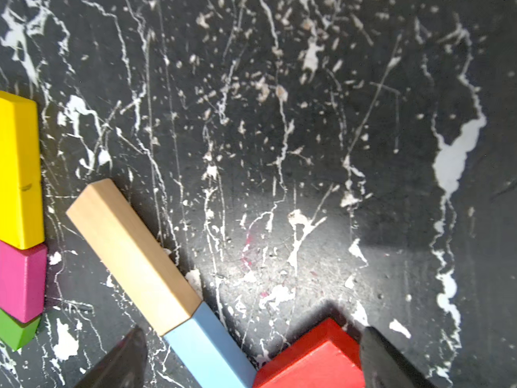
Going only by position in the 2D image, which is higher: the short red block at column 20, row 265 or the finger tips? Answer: the short red block at column 20, row 265
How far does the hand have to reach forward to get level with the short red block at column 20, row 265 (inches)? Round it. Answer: around 3 in
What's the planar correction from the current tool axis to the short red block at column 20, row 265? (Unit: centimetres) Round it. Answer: left: 16 cm, down: 3 cm
